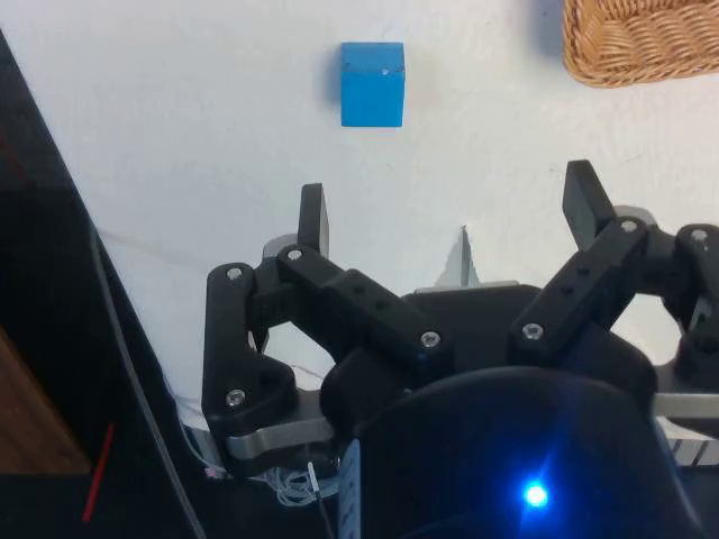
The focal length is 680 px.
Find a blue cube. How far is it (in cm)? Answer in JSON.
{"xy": [373, 83], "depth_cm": 52.8}
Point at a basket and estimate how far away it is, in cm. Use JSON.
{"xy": [640, 40], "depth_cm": 51.7}
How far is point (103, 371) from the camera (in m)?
1.28
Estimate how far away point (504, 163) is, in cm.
64.2
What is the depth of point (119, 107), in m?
0.61
